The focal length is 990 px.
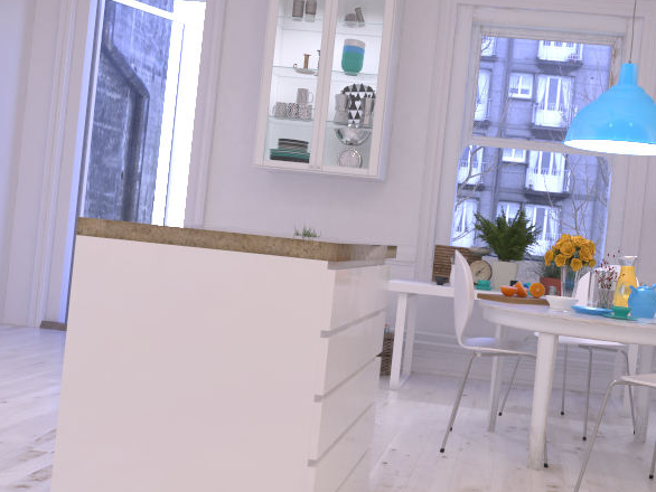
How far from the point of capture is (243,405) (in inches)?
95.4

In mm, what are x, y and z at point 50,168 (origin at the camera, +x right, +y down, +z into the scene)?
(-1919, -542, 7088)

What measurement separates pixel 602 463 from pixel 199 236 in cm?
245

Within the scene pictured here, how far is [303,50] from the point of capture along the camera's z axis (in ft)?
20.9

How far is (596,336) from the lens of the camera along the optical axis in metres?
3.81

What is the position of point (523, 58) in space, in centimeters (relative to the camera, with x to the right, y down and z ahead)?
(132, -127, 663)

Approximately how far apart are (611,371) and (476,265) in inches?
47.2

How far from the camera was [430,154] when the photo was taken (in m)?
6.60

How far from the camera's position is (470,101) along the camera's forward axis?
669 centimetres

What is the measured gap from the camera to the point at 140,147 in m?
7.74

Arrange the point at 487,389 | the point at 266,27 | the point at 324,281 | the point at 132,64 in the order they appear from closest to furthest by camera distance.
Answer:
1. the point at 324,281
2. the point at 487,389
3. the point at 266,27
4. the point at 132,64

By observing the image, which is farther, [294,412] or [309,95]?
[309,95]

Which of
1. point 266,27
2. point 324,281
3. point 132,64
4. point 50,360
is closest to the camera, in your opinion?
point 324,281

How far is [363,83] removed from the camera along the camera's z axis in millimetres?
6291

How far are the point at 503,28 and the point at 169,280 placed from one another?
15.5ft

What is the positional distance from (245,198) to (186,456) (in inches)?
176

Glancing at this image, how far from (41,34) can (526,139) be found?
3.46m

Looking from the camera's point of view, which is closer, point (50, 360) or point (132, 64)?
point (50, 360)

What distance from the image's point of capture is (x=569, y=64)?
658 centimetres

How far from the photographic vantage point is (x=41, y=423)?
4.04 metres

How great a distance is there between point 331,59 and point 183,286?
4104 millimetres

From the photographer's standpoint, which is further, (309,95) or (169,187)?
(169,187)

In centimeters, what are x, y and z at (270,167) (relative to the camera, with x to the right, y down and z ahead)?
(-37, -51, 641)
